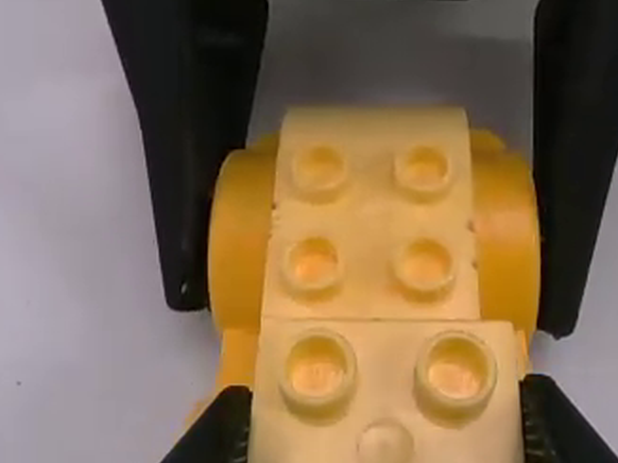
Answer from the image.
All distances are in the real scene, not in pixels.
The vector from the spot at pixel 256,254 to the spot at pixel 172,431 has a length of 4.3 centimetres.
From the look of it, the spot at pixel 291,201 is 11.4 centimetres from the camera.
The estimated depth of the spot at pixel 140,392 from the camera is 14.5 centimetres.
